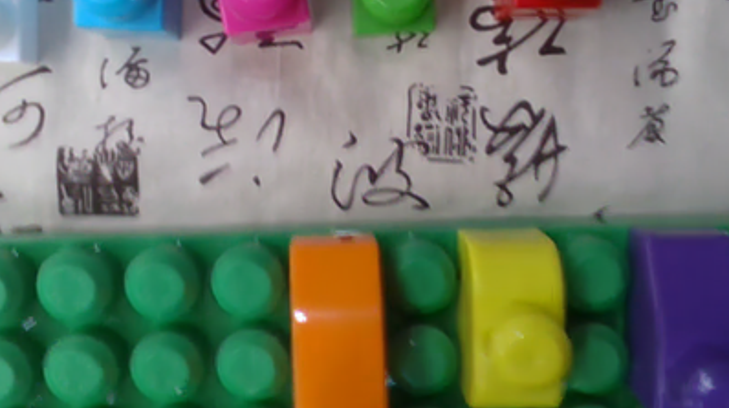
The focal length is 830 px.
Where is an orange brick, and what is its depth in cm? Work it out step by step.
Location: (336, 266)
Edge pixels: (294, 359), (384, 356)
Span in pixels = √((384 - 294)² + (359 - 356)²) = 90 px
Physical span ≈ 3.1 cm
Depth = focal length × physical span / span in pixels = 830 × 3.1 / 90 = 28.6 cm
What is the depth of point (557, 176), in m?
0.34
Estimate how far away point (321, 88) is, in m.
0.33
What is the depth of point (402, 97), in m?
0.33
